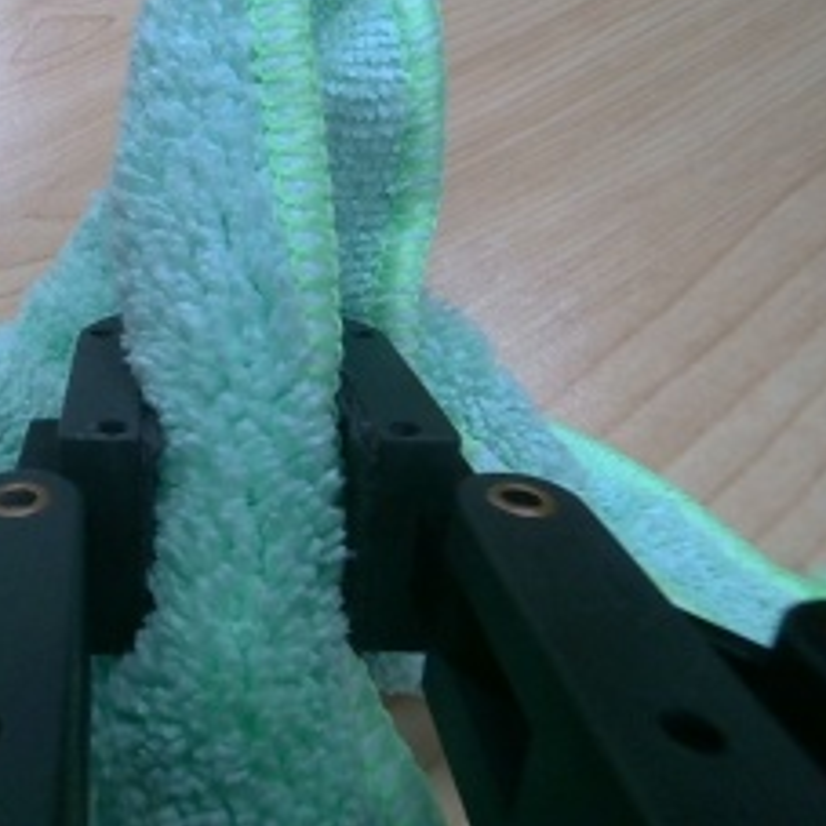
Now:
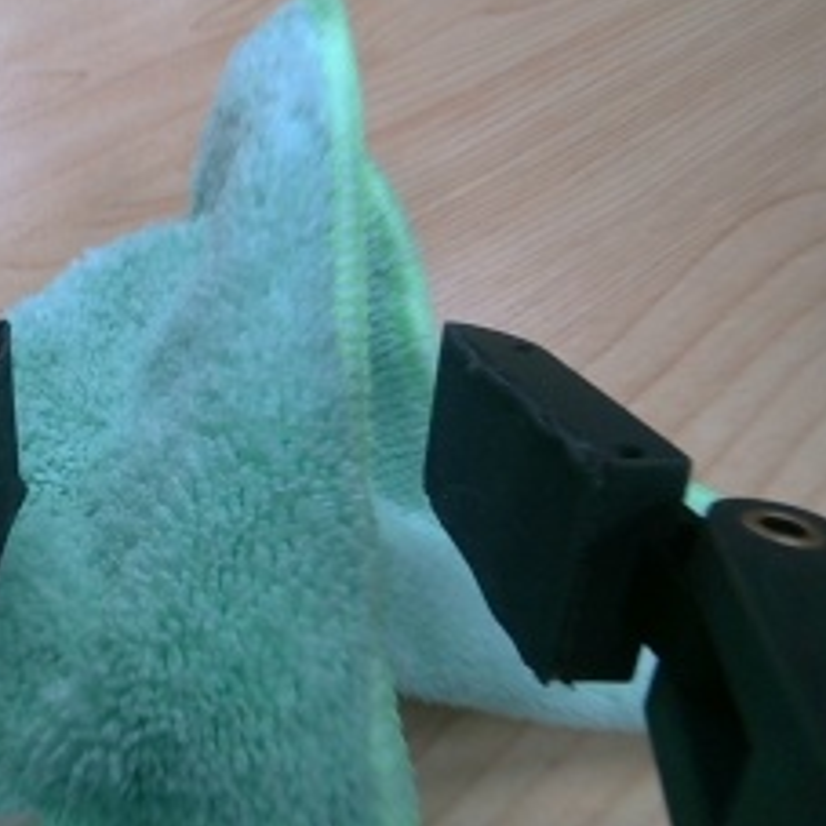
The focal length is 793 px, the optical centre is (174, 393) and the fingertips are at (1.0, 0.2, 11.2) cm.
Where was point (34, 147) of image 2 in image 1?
[61, 94]
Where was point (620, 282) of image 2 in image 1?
[681, 237]
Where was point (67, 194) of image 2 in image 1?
[96, 142]
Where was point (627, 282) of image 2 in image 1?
[689, 237]
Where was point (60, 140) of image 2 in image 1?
[87, 86]
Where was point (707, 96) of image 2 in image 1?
[776, 42]
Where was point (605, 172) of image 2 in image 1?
[667, 121]
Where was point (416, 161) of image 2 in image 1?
[464, 110]
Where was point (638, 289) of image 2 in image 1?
[700, 245]
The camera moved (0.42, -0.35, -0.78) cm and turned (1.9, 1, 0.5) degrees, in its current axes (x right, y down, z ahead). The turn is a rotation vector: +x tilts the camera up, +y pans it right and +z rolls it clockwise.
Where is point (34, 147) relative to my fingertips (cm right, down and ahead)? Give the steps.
Same point in image 1: (61, 94)
Lens distortion: small
With the camera's turn undone = (61, 94) rotated by (-1.9, -1, -0.5) degrees = (46, 124)
Disparity in y = 124 − 147 = -23 px
Pixels from centre = 124 − 393 = -269 px
Depth = (focal length × move down − pixels from centre × move ahead) / disparity = (793 × (-0.35) − (-269) × (-0.78)) / (-23) = (-277.55 − 209.82) / (-23) = -487.37 / (-23) = 21.2 cm
Right of the camera = (x − centre x) × depth / focal length = (34 − 174) × 21.2 / 793 = -3.7 cm
Down from the camera = (y − centre y) × depth / focal length = (147 − 393) × 21.2 / 793 = -6.6 cm
Offset = (right, down, depth) − fingertips = (-3.7, -6.6, 21.2) − (1.0, 0.2, 11.2) = (-4.7, -6.8, 10.0) cm
Is that point where the fingertips would close? no
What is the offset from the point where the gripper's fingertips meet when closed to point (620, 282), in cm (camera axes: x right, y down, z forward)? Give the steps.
Same point in image 1: (681, 237)
Lens distortion: small
With the camera's turn undone = (681, 237) rotated by (-1.9, -1, -0.5) degrees = (658, 261)
Disparity in x = 658 − 620 = 38 px
Pixels from centre = 658 − 174 = 484 px
Depth = (focal length × move right − pixels from centre × move ahead) / disparity = (793 × 0.42 − 484 × (-0.78)) / 38 = (333.06 − (-377.52)) / 38 = 710.58 / 38 = 18.7 cm
Right of the camera = (x − centre x) × depth / focal length = (620 − 174) × 18.7 / 793 = 10.5 cm
Down from the camera = (y − centre y) × depth / focal length = (282 − 393) × 18.7 / 793 = -2.6 cm
Offset = (right, down, depth) − fingertips = (10.5, -2.6, 18.7) − (1.0, 0.2, 11.2) = (9.5, -2.8, 7.5) cm
Is that point where the fingertips would close? no
